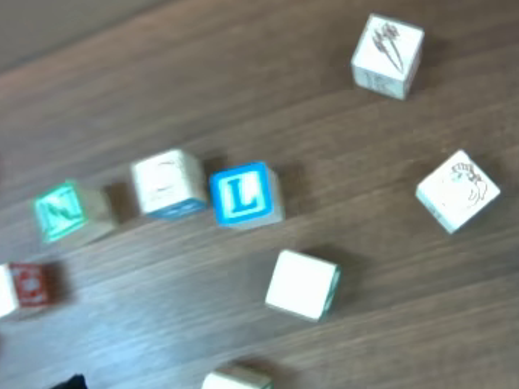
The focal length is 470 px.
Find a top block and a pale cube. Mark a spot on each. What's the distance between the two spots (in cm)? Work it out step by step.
Top block: pixel (386, 58), depth ≈ 25.6 cm
Pale cube: pixel (457, 190), depth ≈ 24.4 cm
Gap in the image plane ≈ 8.1 cm
Depth gap = 25.6 − 24.4 = 1.2 cm
Distance = √(gap in the image plane² + depth gap²) = √(8.1² + 1.2²) = 8.2 cm
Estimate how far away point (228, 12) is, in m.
0.31
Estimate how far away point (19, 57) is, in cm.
32.4
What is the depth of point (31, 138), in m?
0.32
